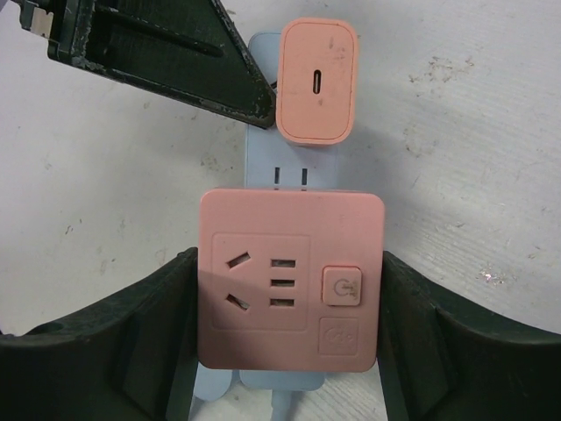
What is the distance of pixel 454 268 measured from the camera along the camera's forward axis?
0.20 m

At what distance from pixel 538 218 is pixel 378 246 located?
12.5 cm

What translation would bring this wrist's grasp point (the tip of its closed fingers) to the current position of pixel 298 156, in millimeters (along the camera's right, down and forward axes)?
(5, -43, 28)

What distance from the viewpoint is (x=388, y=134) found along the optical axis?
0.24m

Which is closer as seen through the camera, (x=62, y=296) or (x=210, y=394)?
(x=210, y=394)

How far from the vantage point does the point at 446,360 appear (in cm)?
7.2

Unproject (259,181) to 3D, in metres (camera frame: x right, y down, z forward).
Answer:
(-0.010, -0.014, 0.181)

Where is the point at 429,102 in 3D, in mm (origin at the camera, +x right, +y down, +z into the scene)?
(92, -67, 231)

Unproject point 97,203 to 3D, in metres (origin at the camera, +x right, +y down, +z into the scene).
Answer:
(-0.160, -0.007, 0.339)

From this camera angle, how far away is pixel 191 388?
123mm

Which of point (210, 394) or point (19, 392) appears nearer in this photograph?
point (19, 392)

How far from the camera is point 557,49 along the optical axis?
206mm

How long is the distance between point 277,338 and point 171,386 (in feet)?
0.11

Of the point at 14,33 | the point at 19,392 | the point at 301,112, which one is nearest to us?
the point at 19,392

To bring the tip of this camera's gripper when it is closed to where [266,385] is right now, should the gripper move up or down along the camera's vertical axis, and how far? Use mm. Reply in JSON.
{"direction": "down", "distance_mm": 73}

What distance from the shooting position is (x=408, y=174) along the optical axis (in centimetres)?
22.4

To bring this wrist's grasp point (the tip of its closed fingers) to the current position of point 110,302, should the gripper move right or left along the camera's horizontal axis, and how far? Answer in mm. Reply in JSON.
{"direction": "left", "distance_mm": 44}

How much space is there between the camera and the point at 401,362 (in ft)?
0.34

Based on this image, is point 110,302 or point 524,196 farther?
point 524,196

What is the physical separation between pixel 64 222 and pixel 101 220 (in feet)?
0.16

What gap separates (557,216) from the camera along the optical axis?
18.5 centimetres

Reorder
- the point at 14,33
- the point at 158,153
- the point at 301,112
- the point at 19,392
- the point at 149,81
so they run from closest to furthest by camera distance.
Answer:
the point at 19,392
the point at 301,112
the point at 149,81
the point at 158,153
the point at 14,33

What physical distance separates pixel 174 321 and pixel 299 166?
96 millimetres

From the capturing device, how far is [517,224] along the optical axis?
0.19 metres

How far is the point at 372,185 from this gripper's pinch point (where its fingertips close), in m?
0.10

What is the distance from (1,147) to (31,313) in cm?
21.0

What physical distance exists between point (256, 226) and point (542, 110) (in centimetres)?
18.2
